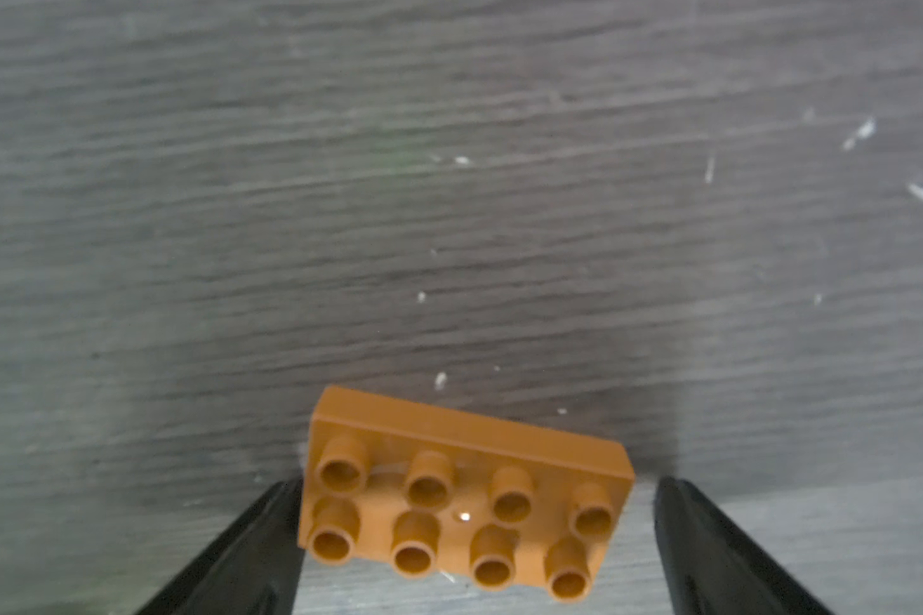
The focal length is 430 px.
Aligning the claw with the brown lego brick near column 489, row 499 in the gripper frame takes 0.1 in to the left and 0.6 in up.
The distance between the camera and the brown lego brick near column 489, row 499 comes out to 3.2 in.
